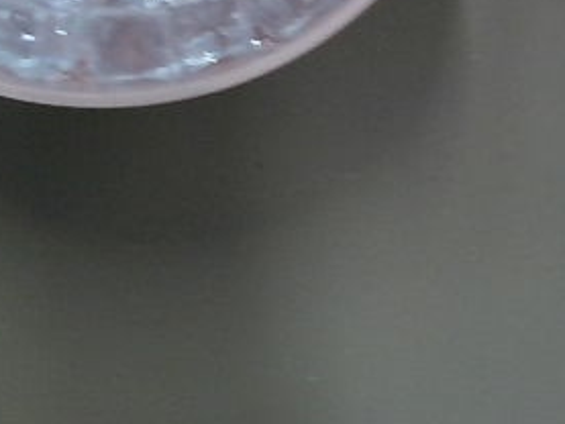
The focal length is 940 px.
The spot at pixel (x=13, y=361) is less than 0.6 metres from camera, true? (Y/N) Y
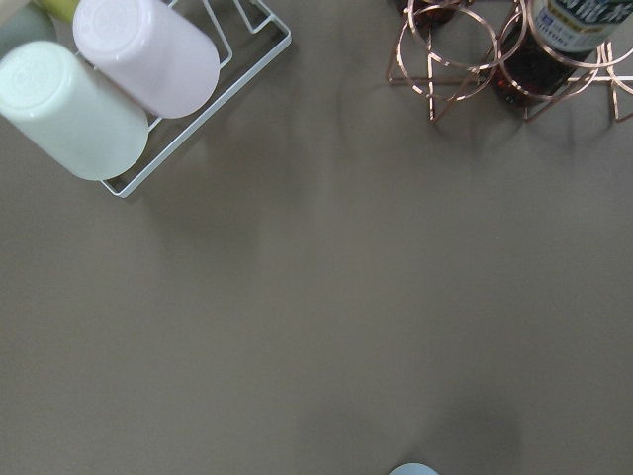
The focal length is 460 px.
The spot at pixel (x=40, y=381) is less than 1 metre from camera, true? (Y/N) Y
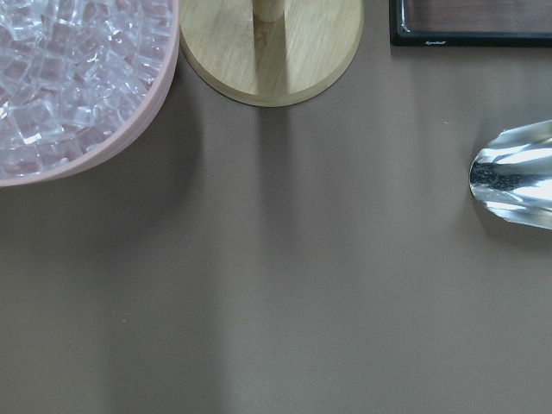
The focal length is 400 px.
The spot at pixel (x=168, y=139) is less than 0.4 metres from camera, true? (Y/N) Y
